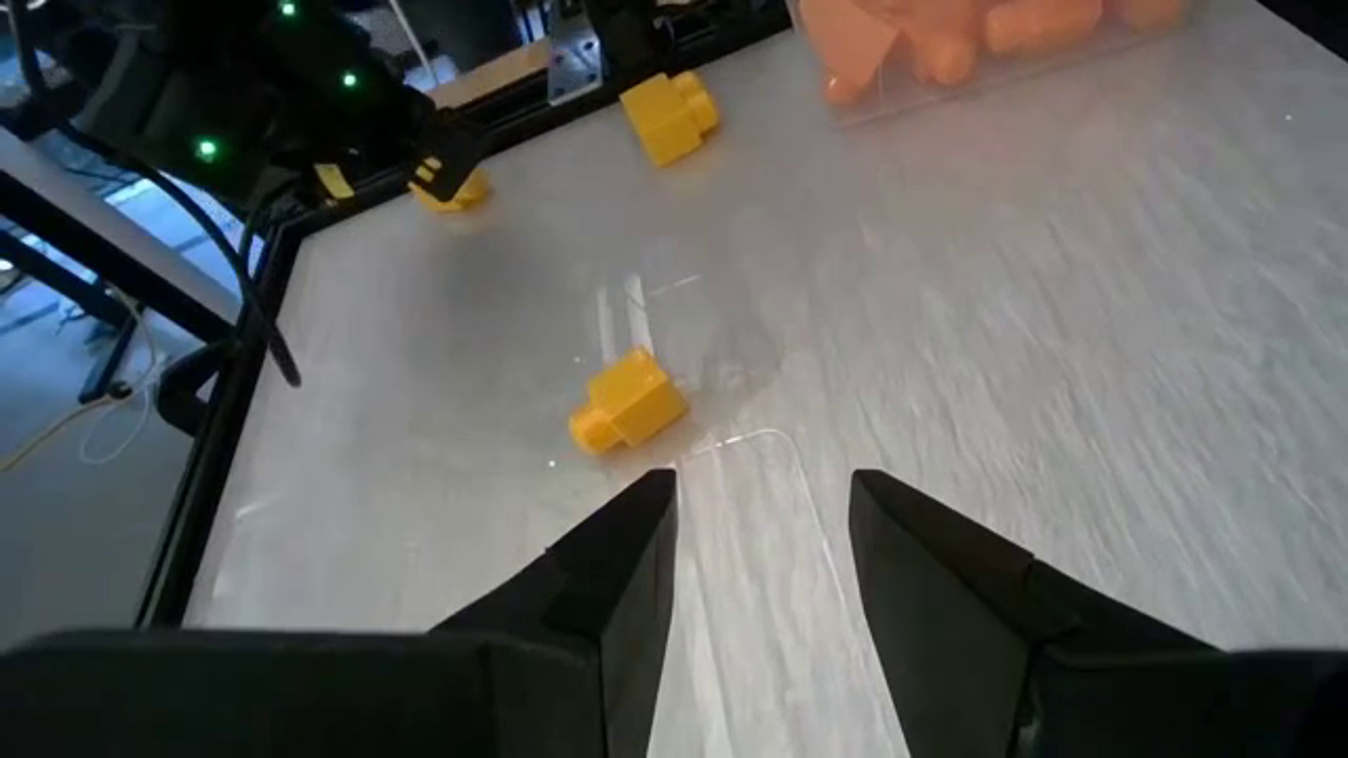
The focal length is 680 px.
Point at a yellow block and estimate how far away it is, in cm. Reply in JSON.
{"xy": [635, 407], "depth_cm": 34.4}
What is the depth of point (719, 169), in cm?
47.3
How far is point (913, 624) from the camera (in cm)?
8.1
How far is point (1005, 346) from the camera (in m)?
0.325
